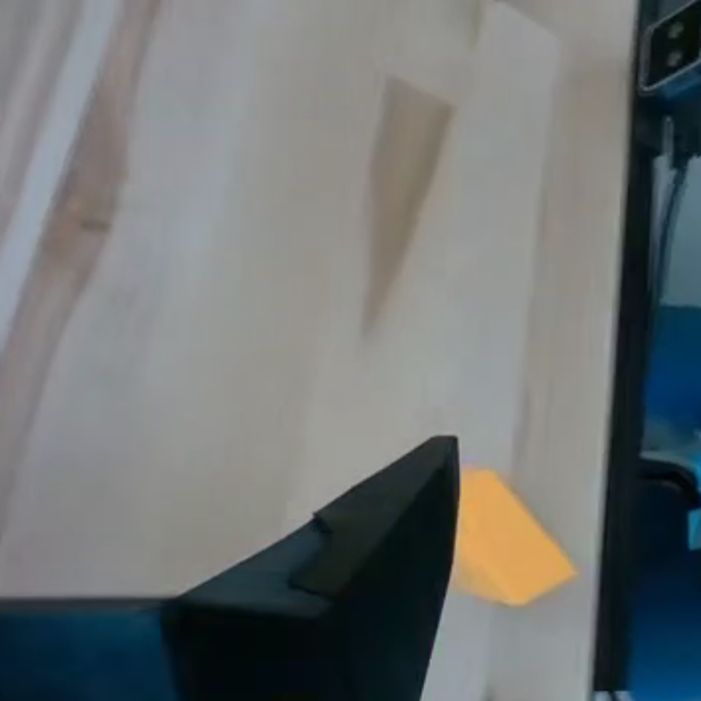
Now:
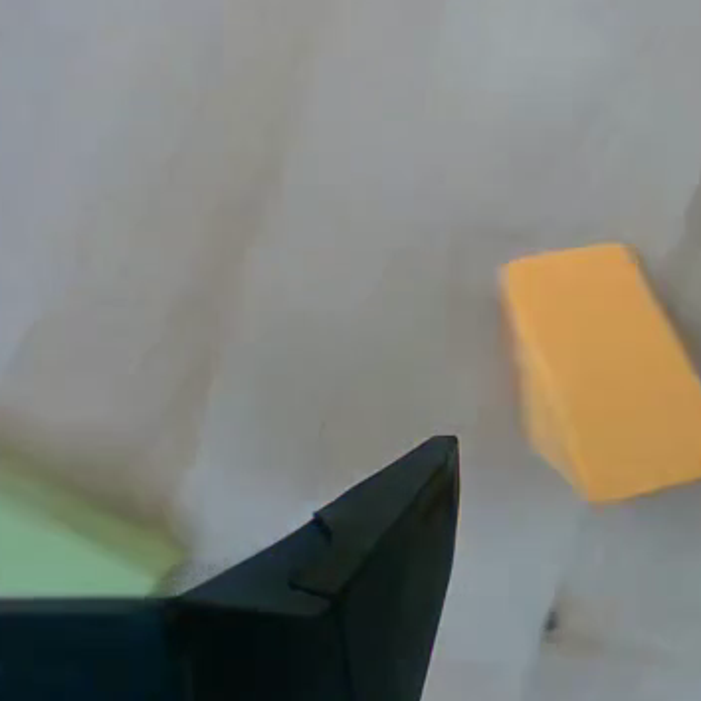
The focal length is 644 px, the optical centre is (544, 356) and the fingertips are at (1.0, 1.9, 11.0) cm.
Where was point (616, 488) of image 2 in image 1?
[523, 595]
